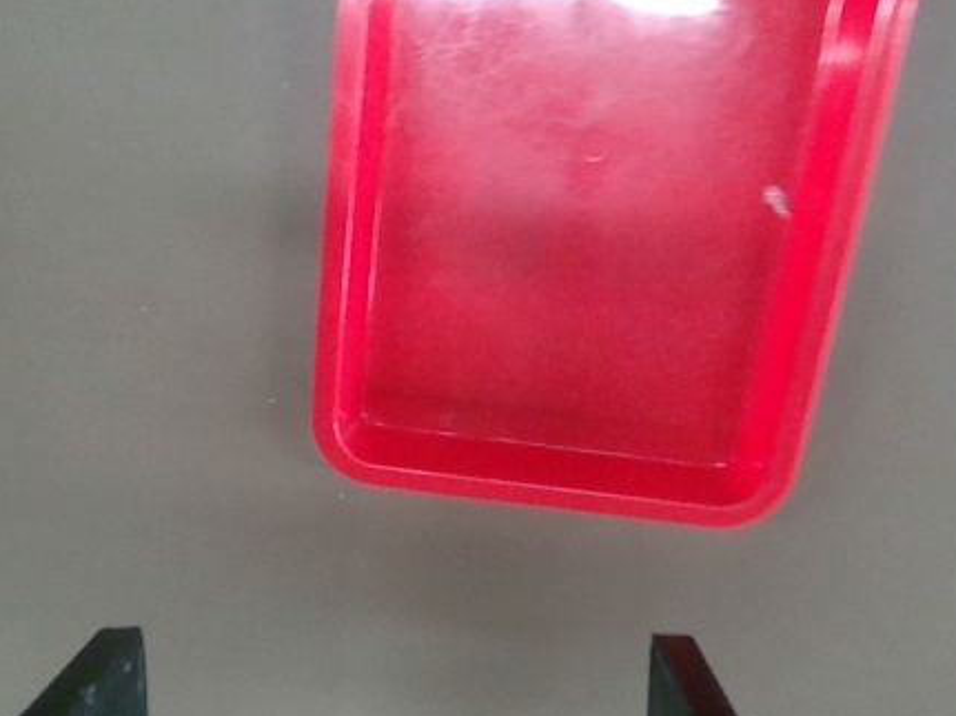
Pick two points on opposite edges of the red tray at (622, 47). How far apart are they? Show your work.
Actual size ≈ 26.4 cm
Edges: (331, 140), (864, 203)
Size in pixels = √((864 - 331)² + (203 - 140)²) = 537 px
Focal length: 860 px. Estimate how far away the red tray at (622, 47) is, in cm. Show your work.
Depth = focal length · actual size / size in pixels = 860 · 26.4 / 537 = 42.3 cm
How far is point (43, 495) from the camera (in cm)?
52.6
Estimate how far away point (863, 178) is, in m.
0.417
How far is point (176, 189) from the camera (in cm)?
46.6
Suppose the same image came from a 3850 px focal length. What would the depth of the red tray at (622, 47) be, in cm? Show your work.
Depth = focal length · actual size / size in pixels = 3850 · 26.4 / 537 = 189.3 cm
